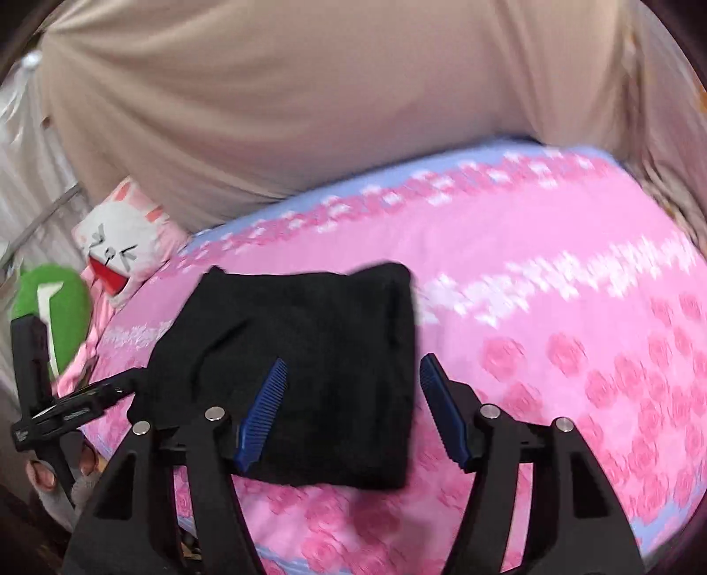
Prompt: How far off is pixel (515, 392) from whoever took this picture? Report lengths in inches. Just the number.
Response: 6

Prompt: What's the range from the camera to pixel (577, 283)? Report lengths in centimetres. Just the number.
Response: 21

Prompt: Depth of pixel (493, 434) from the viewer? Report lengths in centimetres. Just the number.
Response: 6

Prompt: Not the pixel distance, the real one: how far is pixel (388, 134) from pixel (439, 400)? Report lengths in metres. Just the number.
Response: 0.52

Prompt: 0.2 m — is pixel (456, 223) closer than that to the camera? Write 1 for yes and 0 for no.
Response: 0

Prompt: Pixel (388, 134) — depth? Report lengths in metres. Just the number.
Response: 0.48

